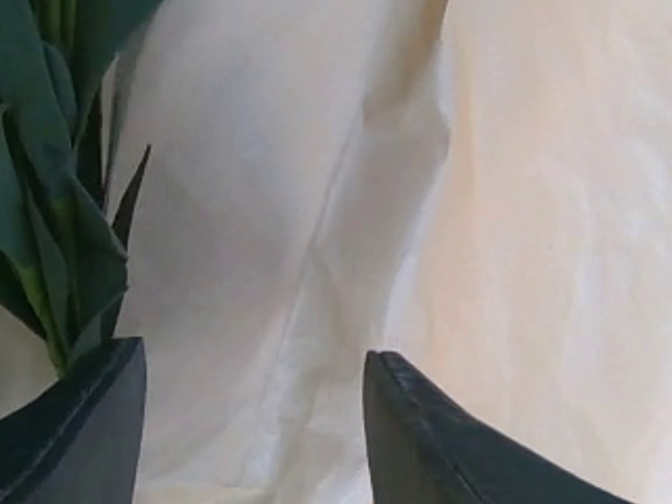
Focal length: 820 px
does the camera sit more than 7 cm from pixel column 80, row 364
Yes
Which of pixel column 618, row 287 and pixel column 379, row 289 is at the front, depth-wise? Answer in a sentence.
Between pixel column 618, row 287 and pixel column 379, row 289, the one closer to the camera is pixel column 379, row 289.
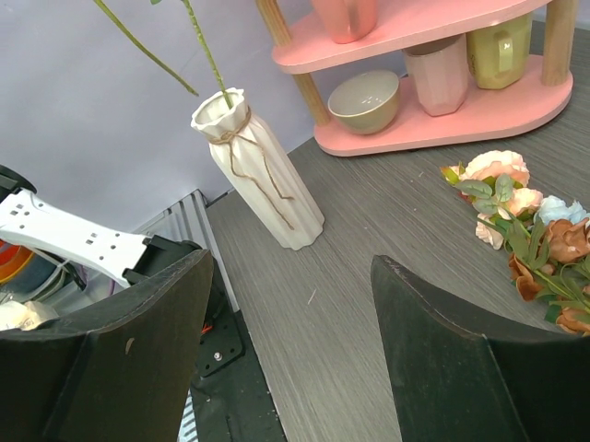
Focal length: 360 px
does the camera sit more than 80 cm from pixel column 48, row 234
No
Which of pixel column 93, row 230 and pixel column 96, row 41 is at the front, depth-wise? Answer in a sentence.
Between pixel column 93, row 230 and pixel column 96, row 41, the one closer to the camera is pixel column 93, row 230.
